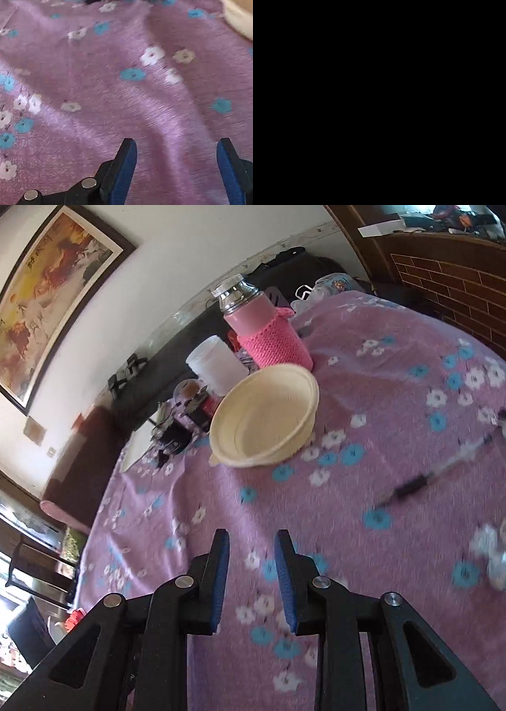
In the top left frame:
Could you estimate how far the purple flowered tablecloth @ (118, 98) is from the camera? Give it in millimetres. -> 191 millimeters
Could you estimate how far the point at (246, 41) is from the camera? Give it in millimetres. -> 230 millimeters
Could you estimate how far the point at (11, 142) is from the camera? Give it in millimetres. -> 168 millimeters
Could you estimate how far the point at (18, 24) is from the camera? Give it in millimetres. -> 316 millimeters
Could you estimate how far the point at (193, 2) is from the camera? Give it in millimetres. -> 316 millimeters
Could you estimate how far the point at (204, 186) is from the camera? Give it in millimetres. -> 126 millimeters
